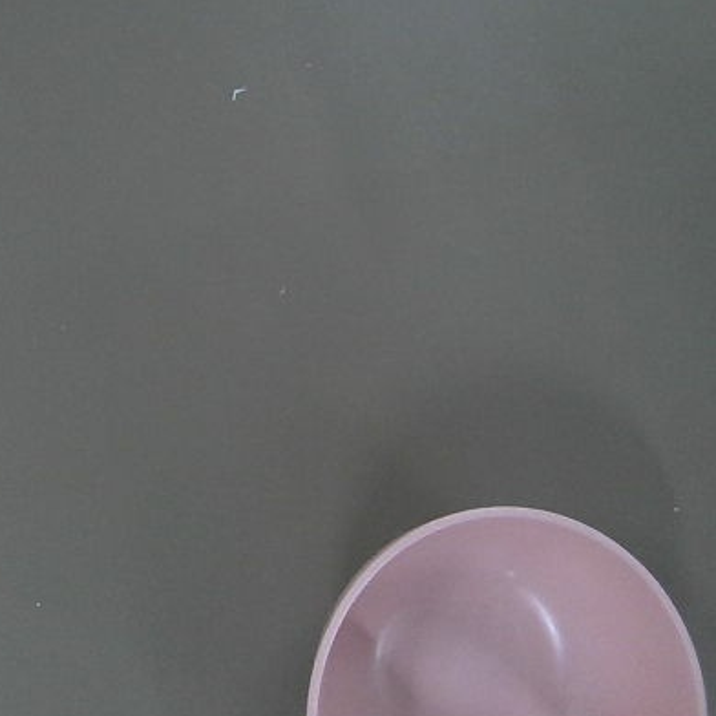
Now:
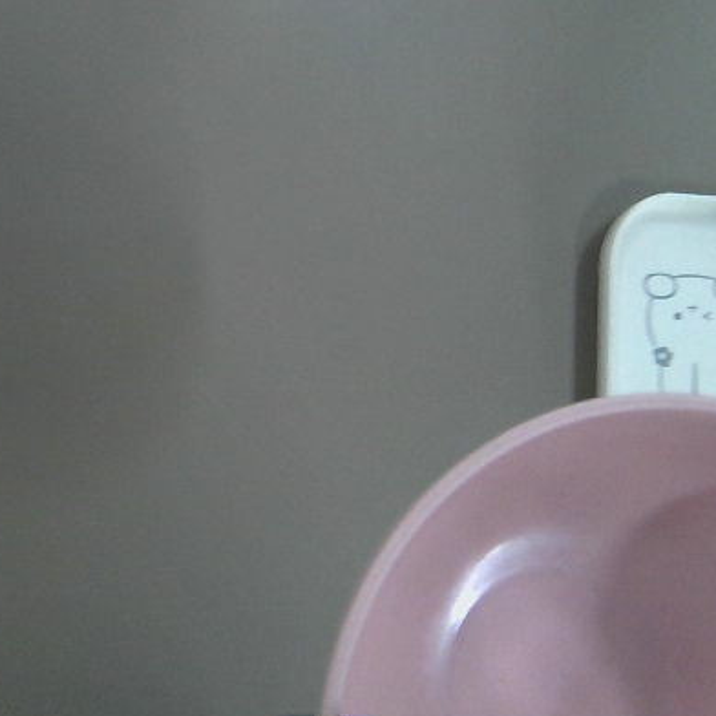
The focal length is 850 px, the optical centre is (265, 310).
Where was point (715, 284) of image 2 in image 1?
out of view
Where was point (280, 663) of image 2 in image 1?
out of view
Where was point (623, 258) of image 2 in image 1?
out of view
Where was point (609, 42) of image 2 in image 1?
out of view
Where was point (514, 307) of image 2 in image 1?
out of view
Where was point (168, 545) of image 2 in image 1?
out of view
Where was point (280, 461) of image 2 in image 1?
out of view
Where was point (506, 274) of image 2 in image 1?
out of view
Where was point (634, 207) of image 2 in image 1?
out of view
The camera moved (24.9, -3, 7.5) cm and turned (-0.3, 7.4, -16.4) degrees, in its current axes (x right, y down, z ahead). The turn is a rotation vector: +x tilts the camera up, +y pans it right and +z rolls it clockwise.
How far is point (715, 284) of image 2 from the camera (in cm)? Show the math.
In image 1: out of view, so can't triangulate
Estimated depth ≈ 39.6 cm
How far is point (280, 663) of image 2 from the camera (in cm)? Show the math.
In image 1: out of view, so can't triangulate
Estimated depth ≈ 33.3 cm
